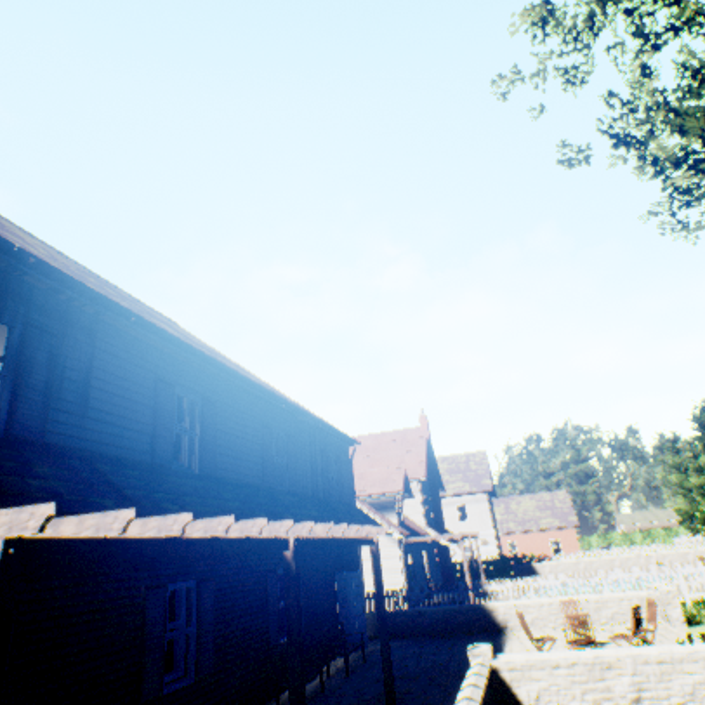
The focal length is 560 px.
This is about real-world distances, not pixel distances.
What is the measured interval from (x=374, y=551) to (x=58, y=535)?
344 inches

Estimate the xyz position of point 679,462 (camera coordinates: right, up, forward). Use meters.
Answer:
(40.10, -12.80, 72.42)

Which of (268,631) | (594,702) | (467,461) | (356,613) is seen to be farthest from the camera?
(467,461)

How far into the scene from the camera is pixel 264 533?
23.7ft

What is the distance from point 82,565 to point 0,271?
4.32m

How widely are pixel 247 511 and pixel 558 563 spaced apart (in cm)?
4040

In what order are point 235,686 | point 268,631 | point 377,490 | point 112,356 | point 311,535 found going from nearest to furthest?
point 311,535, point 112,356, point 235,686, point 268,631, point 377,490

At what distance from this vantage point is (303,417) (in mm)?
18299

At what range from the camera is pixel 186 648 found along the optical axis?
11.0 m

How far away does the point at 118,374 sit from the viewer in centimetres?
973

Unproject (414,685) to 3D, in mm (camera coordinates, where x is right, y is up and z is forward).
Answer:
(1339, -7299, 13805)

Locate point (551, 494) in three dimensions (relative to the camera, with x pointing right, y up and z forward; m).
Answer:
(26.07, -17.87, 77.88)

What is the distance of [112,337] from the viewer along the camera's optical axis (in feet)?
31.7

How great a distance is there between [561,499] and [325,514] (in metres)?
67.3

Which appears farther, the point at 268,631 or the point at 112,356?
the point at 268,631

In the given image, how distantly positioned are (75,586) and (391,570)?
76.2 ft

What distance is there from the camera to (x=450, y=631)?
68.2 feet

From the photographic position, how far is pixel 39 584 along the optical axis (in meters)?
7.65

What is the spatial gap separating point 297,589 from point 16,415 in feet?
14.3

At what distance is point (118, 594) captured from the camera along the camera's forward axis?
9129 millimetres

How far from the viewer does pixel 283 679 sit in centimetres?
1280

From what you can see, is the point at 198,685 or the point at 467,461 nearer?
the point at 198,685

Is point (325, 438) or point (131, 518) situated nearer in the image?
point (131, 518)
